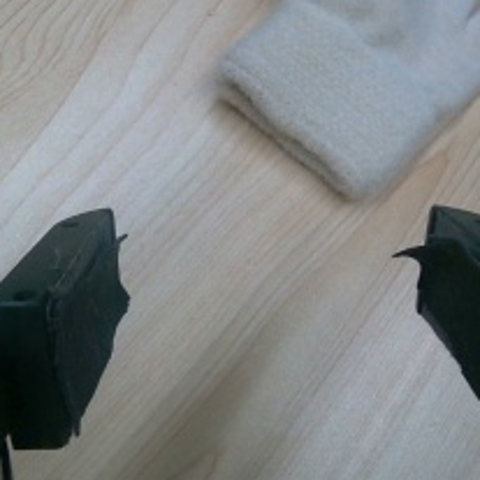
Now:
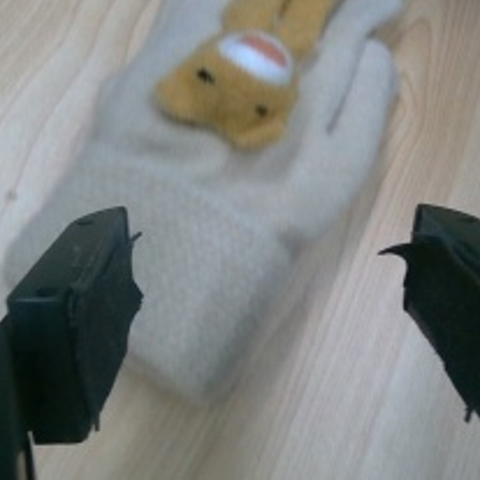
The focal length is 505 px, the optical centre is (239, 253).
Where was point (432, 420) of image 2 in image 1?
out of view
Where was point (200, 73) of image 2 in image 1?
out of view
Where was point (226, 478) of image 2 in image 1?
[359, 265]
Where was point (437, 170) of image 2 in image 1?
out of view
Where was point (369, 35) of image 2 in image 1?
out of view
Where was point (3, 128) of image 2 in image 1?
out of view
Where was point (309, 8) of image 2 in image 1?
out of view
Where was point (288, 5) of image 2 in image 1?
out of view
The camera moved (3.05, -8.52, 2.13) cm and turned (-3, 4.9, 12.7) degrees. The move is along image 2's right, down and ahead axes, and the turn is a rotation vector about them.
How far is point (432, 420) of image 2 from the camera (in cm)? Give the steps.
In image 1: out of view, so can't triangulate
Depth ≈ 17.6 cm
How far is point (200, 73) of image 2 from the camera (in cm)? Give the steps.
In image 1: out of view, so can't triangulate
Depth ≈ 14.8 cm
